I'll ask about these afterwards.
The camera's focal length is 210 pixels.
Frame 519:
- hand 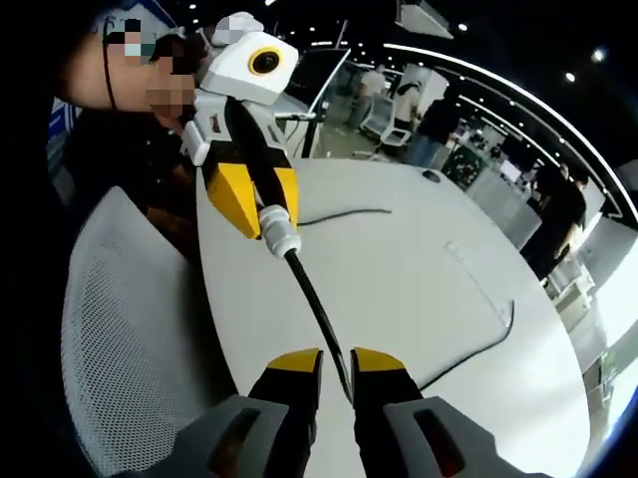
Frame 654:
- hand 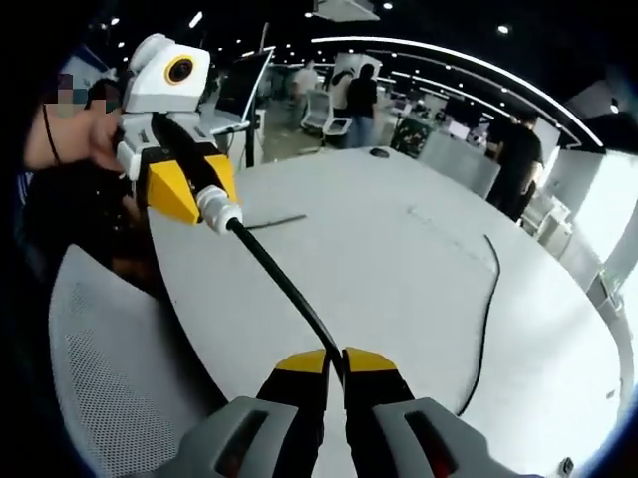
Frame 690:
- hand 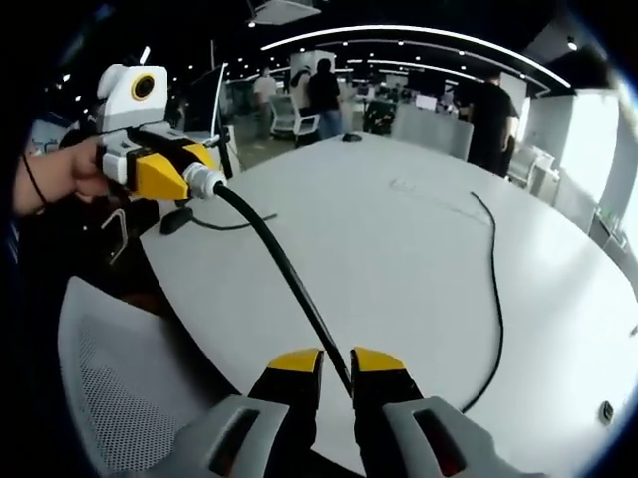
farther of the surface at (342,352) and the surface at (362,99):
The surface at (362,99).
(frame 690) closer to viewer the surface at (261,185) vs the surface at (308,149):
The surface at (261,185).
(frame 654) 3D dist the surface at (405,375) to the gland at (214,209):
0.29 m.
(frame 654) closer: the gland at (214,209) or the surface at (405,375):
The gland at (214,209).
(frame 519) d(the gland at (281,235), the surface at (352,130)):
4.30 m.
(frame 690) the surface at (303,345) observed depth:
0.24 m.
